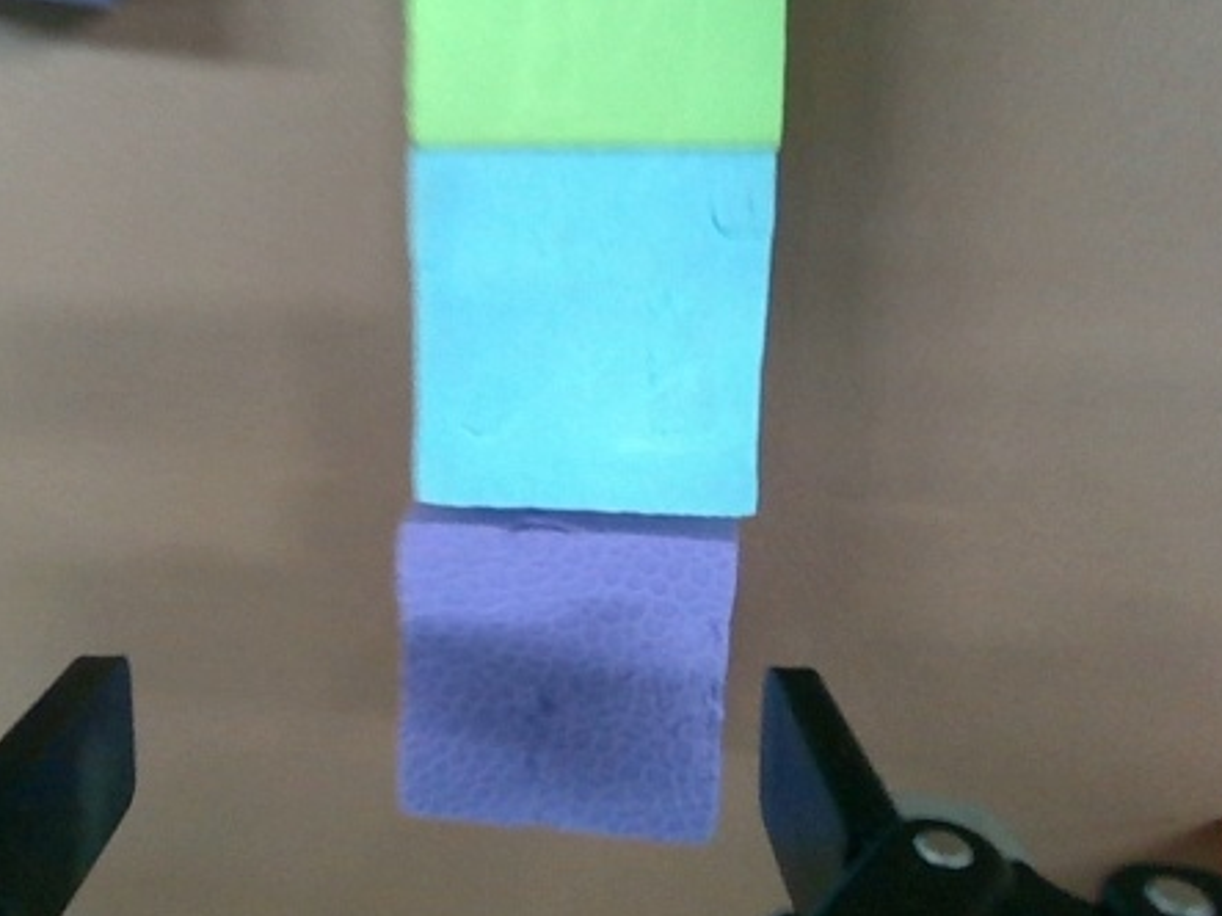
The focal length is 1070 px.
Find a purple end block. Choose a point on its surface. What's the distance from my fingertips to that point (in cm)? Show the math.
Where the fingertips would meet: pixel (449, 719), depth: about 16.4 cm
Purple end block: pixel (569, 677), depth: about 18.3 cm
Forward = object depth - fingertip depth = 18.3 - 16.4 = 1.9 cm
Right of the fingertips: about 1.9 cm
Down from the fingertips: about 0.0 cm
Straight-line distance = sqrt(forward^2 + right^2 + down^2) = sqrt(1.9^2 + 1.9^2 + 0.0^2) = 2.7 cm
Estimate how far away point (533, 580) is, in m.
0.181
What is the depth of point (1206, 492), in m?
0.224
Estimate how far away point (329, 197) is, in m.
0.236
